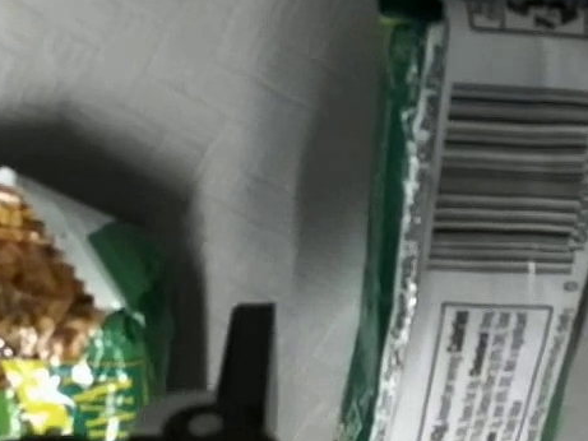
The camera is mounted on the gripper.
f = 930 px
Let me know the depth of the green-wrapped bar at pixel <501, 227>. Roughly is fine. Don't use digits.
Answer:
one hundred forty-seven millimetres
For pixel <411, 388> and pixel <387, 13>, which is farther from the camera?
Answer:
pixel <411, 388>
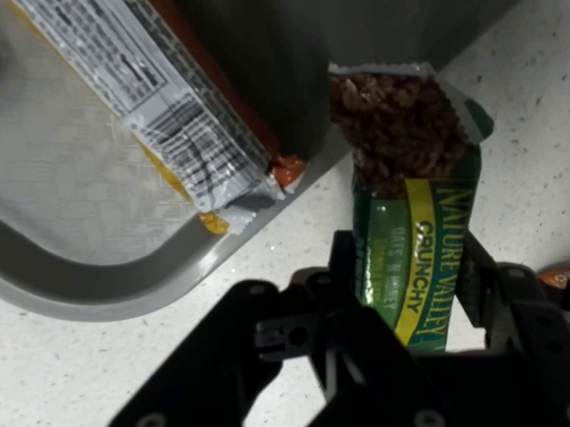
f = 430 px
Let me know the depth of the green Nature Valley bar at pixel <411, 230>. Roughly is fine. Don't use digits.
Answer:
one hundred thirty-five millimetres
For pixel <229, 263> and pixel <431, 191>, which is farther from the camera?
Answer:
pixel <229, 263>
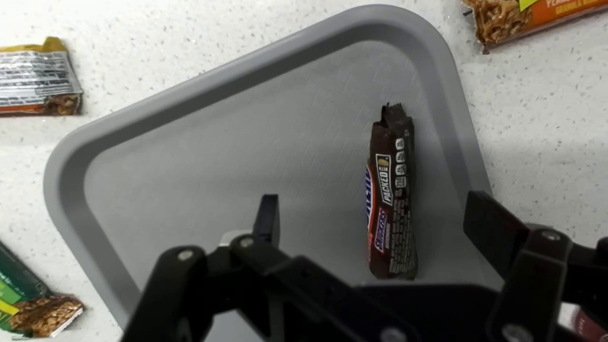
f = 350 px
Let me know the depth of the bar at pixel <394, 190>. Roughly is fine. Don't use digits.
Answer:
two hundred thirty-one millimetres
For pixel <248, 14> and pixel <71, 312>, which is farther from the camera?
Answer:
pixel <71, 312>
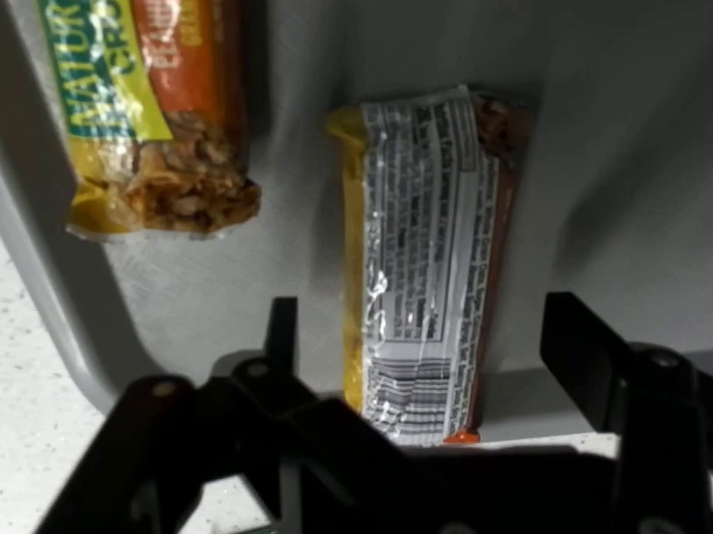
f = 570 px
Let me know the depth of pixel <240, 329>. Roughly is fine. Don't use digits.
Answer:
one hundred ninety-six millimetres
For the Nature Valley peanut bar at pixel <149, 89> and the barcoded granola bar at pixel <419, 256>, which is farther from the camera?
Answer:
the barcoded granola bar
